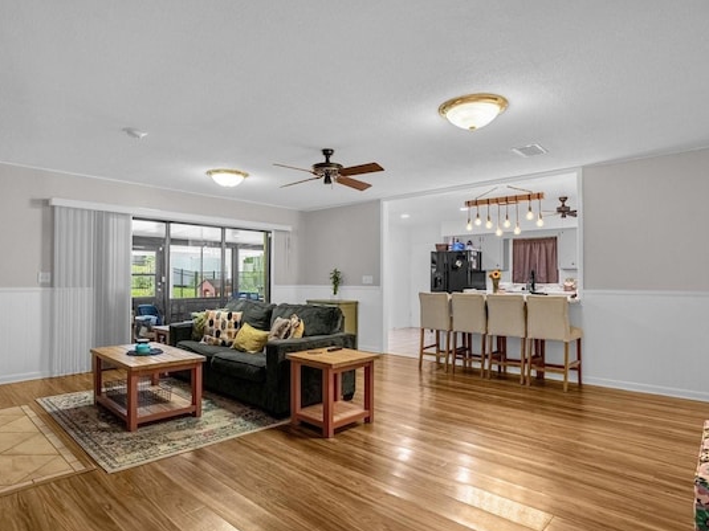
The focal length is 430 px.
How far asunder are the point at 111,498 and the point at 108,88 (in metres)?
2.58

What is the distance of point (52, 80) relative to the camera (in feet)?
9.29

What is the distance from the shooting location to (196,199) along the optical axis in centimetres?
664

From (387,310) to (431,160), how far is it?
2941mm

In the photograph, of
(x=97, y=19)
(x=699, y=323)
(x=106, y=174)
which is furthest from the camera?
(x=106, y=174)

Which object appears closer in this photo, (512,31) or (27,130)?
(512,31)

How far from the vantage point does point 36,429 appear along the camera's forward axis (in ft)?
11.0

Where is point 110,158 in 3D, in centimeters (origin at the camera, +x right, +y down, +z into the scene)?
(-264, -116, 469)

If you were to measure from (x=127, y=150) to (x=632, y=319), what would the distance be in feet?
18.4

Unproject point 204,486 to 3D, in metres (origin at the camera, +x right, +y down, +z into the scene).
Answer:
(-0.86, 1.28, 2.48)

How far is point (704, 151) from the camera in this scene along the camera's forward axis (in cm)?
433

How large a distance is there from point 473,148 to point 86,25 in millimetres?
3375

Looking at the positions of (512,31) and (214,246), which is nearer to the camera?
(512,31)

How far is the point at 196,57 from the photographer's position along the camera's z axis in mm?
2557

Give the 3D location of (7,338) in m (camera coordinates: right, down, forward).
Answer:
(-3.93, 0.83, 4.87)

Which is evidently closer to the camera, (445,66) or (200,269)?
(445,66)

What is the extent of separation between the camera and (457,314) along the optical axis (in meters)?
5.60

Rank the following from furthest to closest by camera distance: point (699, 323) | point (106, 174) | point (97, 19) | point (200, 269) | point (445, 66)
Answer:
point (200, 269) > point (106, 174) > point (699, 323) > point (445, 66) > point (97, 19)

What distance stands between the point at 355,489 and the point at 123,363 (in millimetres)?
2147

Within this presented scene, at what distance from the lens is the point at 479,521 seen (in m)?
2.15

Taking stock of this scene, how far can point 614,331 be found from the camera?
15.8 ft

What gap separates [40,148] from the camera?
4.35 metres

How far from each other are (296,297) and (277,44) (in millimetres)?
6108
